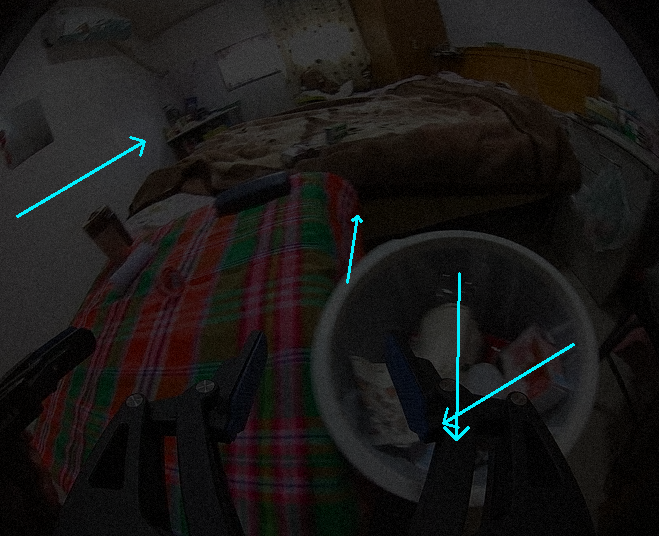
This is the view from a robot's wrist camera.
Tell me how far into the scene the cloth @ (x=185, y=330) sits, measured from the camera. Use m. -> ~0.242 m
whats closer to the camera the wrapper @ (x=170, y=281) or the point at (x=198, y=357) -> the point at (x=198, y=357)
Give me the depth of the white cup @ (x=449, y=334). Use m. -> ~0.182 m
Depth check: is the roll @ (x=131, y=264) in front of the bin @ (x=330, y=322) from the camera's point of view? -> no
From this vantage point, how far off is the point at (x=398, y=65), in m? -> ~1.394 m
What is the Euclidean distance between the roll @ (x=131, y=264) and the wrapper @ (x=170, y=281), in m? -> ~0.162 m
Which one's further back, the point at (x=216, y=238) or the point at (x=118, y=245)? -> the point at (x=118, y=245)
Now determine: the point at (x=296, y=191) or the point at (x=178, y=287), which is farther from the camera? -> the point at (x=296, y=191)
